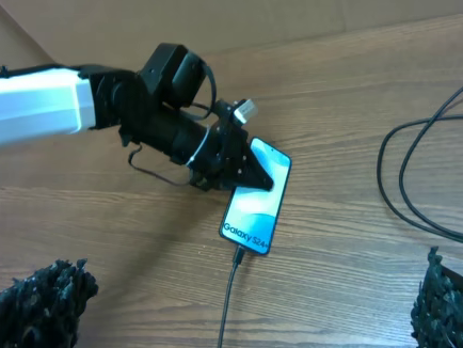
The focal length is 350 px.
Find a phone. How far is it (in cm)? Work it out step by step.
Pixel: (252, 212)
Opposite edges: (236, 188), (281, 204)
Size in the image = √((281 − 236)² + (204 − 188)²) = 48 px
True size ≈ 7.0 cm
Depth = focal length × true size / size in the image = 350 × 7.0 / 48 = 51.0 cm
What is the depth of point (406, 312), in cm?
37.0
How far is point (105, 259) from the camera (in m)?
0.564
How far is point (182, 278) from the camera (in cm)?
49.3
